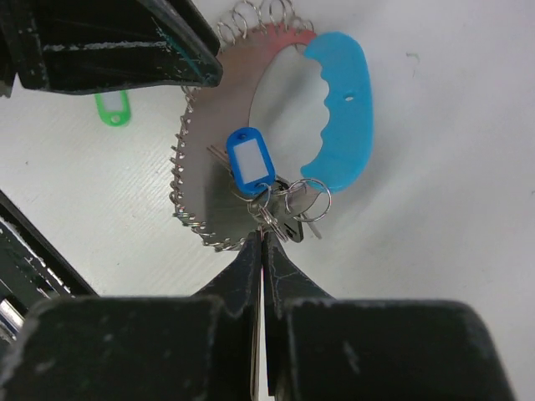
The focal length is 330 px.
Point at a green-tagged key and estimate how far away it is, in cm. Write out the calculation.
Position in the image: (112, 104)
Edge pixels: (97, 111), (129, 106)
Span in pixels = sqrt((129 - 97)^2 + (111 - 106)^2) = 32 px
Physical span: about 2.3 cm
Depth = focal length * physical span / span in pixels = 330 * 2.3 / 32 = 23.7 cm
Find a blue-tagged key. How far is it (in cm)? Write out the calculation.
Position in the image: (252, 164)
Edge pixels: (231, 167), (268, 154)
Span in pixels = sqrt((268 - 231)^2 + (167 - 154)^2) = 39 px
Physical span: about 2.1 cm
Depth = focal length * physical span / span in pixels = 330 * 2.1 / 39 = 17.8 cm
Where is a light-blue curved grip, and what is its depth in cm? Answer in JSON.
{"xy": [343, 158], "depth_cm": 16.3}
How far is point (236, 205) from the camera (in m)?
0.178
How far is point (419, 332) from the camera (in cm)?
3.2
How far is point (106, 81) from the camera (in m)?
0.146
